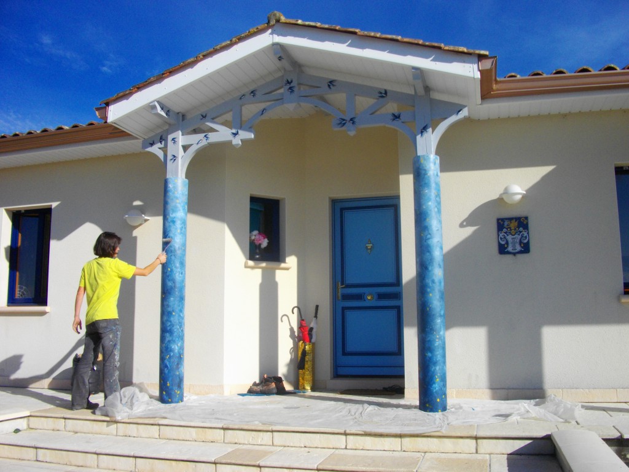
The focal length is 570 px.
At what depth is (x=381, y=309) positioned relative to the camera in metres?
7.39

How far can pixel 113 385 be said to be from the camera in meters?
5.66

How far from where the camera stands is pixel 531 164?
6172mm

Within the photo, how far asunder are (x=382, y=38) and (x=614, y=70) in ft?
7.61

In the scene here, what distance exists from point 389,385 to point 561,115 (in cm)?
377

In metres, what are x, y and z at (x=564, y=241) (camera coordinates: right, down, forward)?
(2.64, 0.06, 6.00)

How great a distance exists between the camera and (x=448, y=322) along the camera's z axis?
612 cm

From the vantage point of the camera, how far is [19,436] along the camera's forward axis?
536 centimetres

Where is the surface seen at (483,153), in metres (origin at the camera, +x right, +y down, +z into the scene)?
(1.87, -0.92, 6.29)

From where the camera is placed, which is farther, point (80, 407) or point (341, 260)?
point (341, 260)

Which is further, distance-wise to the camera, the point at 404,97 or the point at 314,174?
the point at 314,174

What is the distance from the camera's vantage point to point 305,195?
25.8 ft

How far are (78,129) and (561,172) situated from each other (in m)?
5.83

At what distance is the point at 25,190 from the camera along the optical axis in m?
8.39

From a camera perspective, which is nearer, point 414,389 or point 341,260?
point 414,389

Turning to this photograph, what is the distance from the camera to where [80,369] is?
5746 millimetres

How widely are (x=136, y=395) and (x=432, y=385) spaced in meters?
2.94

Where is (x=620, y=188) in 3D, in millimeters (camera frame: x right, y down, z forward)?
(3371, -524, 6238)

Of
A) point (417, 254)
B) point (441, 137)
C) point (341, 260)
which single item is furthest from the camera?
point (341, 260)

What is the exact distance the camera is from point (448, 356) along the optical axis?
609 cm

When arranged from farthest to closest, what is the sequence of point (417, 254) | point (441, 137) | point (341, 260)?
point (341, 260), point (441, 137), point (417, 254)

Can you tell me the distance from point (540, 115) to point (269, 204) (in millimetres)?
3537

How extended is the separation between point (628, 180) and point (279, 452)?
4.72 meters
